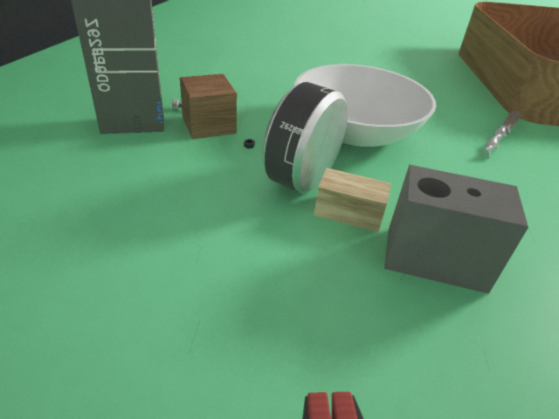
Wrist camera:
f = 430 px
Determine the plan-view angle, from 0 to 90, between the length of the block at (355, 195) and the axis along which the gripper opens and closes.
18 deg

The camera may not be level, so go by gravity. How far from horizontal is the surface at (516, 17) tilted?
90 deg

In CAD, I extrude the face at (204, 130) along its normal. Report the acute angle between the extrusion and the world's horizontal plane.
0 deg

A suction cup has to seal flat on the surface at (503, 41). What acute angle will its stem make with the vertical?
90 deg

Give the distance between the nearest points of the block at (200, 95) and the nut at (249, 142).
2 cm

